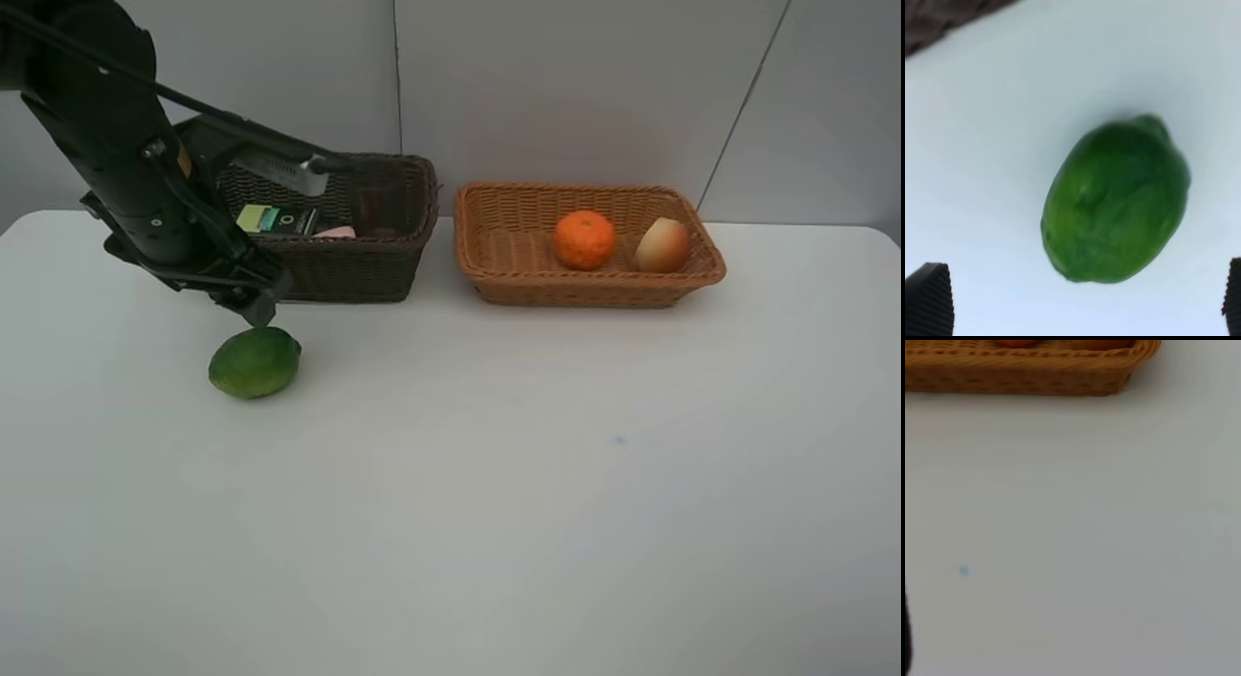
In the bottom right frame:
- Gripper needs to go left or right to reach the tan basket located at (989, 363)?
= left
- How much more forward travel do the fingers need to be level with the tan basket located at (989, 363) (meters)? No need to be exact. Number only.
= 0.38
